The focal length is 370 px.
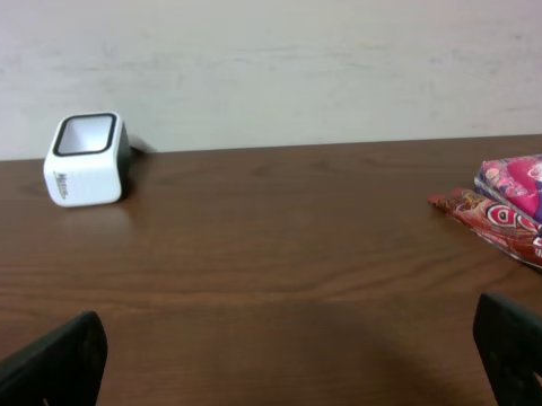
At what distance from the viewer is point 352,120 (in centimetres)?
59.5

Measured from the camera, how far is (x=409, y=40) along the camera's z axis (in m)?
0.534

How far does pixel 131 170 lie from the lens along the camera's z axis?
0.563 m

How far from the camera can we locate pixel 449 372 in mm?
259

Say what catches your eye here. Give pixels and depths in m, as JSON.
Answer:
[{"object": "pale wall", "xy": [259, 56], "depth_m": 0.541}]

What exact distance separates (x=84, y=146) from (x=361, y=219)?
364 mm

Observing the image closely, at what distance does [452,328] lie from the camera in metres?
0.291

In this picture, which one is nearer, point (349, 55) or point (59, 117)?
point (349, 55)

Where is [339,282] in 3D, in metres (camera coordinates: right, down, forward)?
(0.064, 0.074, 0.342)

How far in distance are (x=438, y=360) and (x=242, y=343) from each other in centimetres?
14.9

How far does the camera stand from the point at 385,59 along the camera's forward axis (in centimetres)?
54.7

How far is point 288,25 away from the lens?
1.706ft

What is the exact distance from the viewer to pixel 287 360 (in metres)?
0.275

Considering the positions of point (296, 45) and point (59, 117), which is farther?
point (59, 117)

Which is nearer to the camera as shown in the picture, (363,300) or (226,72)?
(363,300)

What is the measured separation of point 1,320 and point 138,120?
355mm

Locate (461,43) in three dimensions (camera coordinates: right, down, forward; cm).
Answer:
(28.6, -24.0, 53.8)

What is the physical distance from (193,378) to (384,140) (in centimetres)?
48.9
